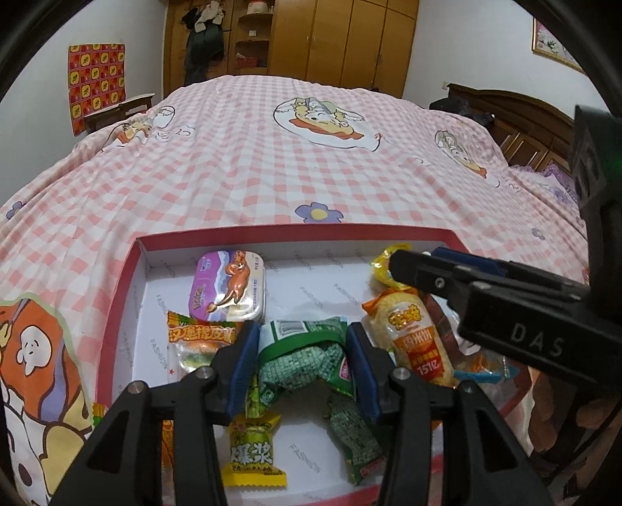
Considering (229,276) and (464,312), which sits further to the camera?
(229,276)

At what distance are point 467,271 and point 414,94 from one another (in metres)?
2.99

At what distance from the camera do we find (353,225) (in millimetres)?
182

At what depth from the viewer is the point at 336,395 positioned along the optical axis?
108mm

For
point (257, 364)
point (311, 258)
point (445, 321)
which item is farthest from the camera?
point (311, 258)

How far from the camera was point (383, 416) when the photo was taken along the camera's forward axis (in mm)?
62

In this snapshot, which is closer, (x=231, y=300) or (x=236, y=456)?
(x=236, y=456)

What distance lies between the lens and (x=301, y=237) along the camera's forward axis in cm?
17.8

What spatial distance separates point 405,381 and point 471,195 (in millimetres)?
515

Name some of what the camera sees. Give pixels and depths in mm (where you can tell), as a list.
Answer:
- orange rice-cracker bag (416, 343): 130 mm
- green patterned packet (307, 350): 103 mm
- purple tin (231, 286): 144 mm
- yellow candy (253, 455): 85 mm
- bed (272, 164): 325 mm
- wardrobe (331, 39)

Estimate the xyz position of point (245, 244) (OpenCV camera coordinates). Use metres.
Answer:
(-0.040, -0.017, 0.170)

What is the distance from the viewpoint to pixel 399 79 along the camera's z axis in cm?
202.9

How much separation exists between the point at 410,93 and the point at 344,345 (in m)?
3.08

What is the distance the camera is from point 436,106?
1.10 metres

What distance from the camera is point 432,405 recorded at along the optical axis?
62mm

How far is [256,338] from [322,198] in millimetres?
207

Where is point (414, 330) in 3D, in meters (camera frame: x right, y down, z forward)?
(0.072, 0.040, 0.136)

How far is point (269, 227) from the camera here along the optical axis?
0.17 meters
